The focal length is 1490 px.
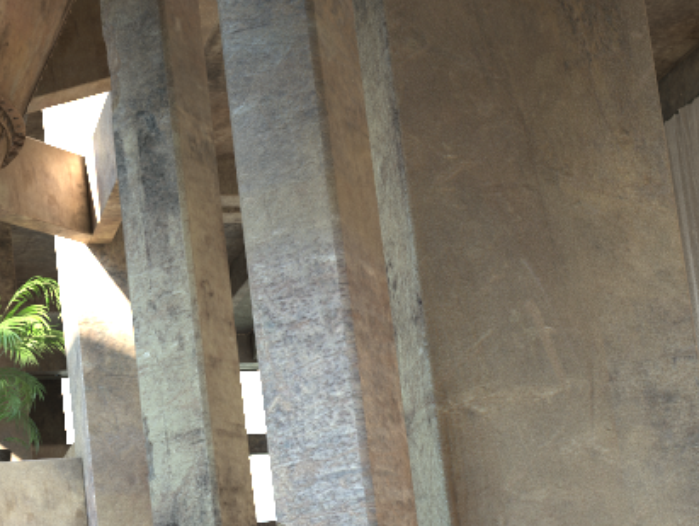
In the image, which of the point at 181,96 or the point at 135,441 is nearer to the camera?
the point at 181,96

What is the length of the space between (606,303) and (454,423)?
0.78 metres

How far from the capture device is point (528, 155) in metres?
5.64

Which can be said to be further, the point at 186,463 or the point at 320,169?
the point at 186,463

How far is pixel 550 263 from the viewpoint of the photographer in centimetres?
553

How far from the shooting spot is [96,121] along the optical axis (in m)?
12.6

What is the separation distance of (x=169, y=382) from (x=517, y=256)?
1.60m

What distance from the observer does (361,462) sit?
4251 millimetres

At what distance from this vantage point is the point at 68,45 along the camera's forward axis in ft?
31.2

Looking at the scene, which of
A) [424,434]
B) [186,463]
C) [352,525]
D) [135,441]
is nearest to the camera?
[352,525]

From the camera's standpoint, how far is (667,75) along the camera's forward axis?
1996 cm

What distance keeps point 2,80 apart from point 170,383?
7.11 ft

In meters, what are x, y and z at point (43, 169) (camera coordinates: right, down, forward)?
(-2.35, -0.70, 11.79)

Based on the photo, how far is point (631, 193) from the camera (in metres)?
5.72

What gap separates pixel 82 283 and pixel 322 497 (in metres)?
8.12

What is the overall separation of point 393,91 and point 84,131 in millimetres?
7364

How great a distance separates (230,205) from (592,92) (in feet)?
51.0

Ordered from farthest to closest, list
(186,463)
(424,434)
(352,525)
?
(186,463) > (424,434) > (352,525)

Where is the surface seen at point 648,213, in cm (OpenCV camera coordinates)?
(113, -18, 572)

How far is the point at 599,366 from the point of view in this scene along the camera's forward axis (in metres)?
5.45

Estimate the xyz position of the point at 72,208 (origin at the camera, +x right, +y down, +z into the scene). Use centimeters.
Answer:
(-216, -41, 1194)

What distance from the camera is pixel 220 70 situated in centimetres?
1829
